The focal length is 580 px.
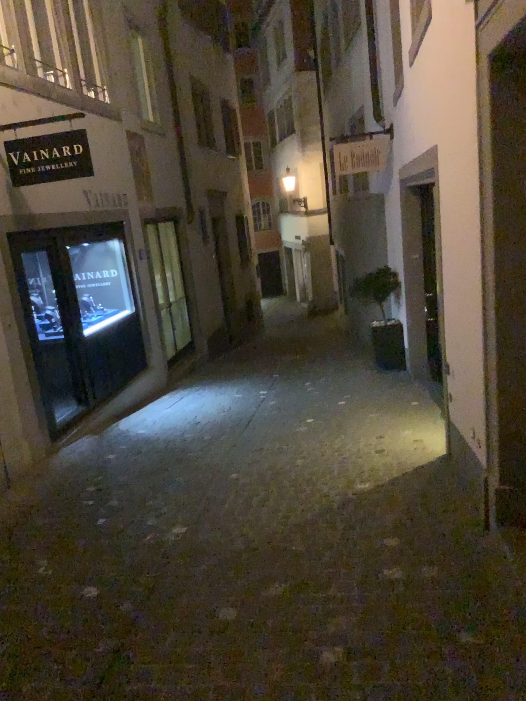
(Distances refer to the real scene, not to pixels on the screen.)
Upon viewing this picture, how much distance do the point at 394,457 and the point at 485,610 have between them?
73.5 inches

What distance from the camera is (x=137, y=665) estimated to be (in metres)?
2.41

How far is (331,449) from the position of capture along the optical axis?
4.73m

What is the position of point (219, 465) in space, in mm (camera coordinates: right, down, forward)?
(-350, 1008, 4797)

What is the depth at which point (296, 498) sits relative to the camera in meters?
3.93

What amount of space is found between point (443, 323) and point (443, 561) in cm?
160

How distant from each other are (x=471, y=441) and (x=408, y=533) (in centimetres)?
64

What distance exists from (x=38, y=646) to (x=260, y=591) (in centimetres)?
101

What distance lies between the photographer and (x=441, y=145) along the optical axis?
3.45 m

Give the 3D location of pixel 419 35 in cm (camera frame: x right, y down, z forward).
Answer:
(115, -225, 428)

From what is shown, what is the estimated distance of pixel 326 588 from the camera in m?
2.78

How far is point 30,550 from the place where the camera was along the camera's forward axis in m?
3.47

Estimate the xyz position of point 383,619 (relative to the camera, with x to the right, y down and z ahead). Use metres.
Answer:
(0.52, 1.18, 2.50)

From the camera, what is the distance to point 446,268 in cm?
359

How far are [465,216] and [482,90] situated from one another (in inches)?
25.0

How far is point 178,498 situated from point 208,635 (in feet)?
5.51

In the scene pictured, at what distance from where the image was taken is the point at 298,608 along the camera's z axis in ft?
8.69

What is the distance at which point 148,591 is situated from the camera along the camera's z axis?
294cm
